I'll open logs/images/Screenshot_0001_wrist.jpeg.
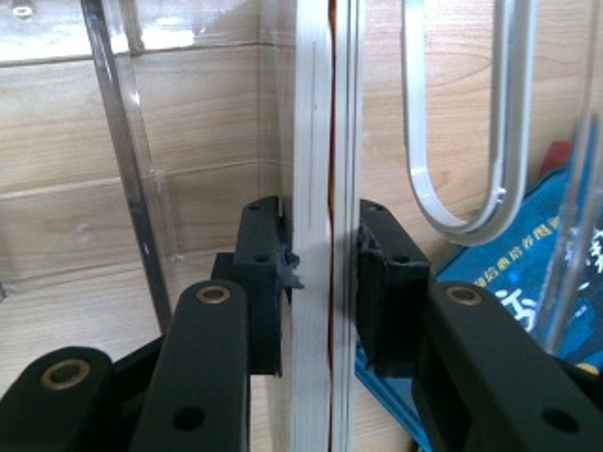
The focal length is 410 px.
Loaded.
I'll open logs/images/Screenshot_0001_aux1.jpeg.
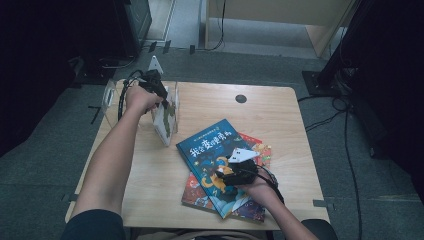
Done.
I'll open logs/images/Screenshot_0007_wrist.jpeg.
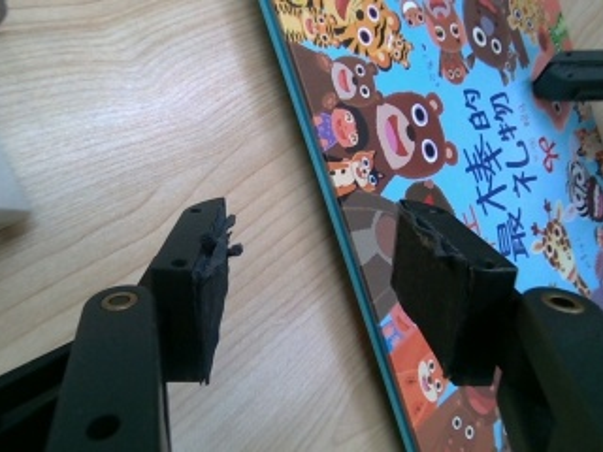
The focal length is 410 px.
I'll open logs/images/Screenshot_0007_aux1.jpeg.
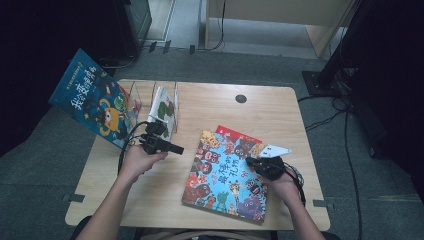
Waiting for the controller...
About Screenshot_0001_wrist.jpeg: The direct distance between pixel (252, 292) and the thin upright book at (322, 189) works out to 3 centimeters.
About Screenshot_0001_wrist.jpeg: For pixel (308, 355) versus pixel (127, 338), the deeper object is pixel (127, 338).
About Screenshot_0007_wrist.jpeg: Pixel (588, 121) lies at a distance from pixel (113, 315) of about 35 centimeters.
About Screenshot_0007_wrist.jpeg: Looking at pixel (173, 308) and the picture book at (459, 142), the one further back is the picture book at (459, 142).
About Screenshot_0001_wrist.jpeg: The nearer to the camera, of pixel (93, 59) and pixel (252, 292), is pixel (252, 292).
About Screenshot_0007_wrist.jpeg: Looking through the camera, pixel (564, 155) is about 28 centimeters away.
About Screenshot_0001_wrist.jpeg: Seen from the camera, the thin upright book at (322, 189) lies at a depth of 9 centimeters.
